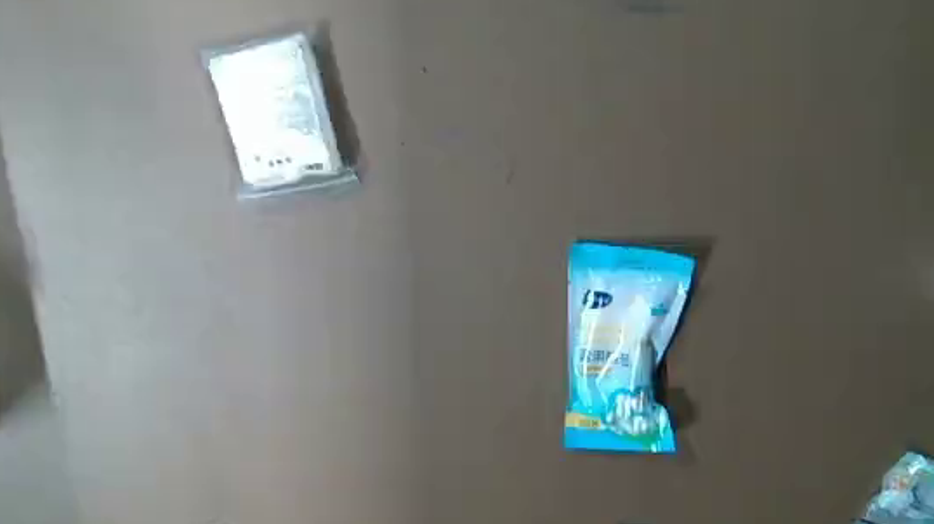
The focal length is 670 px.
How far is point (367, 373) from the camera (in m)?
0.56
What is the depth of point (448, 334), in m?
0.55
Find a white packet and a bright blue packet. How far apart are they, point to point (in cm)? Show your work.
White packet: at (280, 113), depth ≈ 48.1 cm
Bright blue packet: at (624, 342), depth ≈ 52.9 cm
Gap across the image ≈ 30.7 cm
Depth gap = 52.9 - 48.1 = 4.8 cm
Straight-line distance = √(gap across the image² + depth gap²) = √(30.7² + 4.8²) = 31.1 cm
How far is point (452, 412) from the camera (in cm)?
57.1
